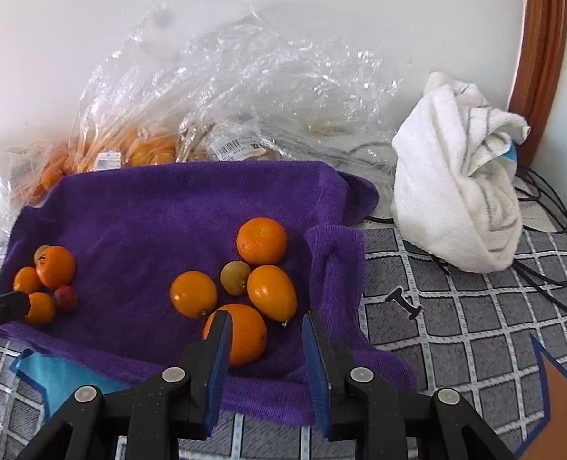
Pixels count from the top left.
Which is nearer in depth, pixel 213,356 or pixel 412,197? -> pixel 213,356
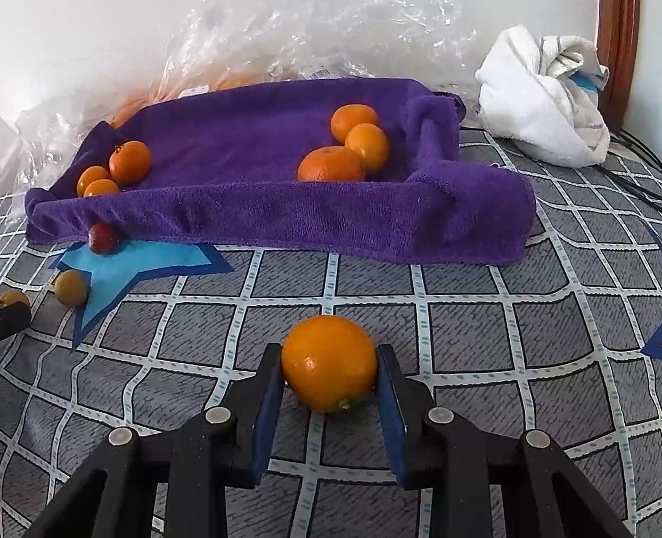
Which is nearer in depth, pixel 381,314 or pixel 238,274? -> pixel 381,314
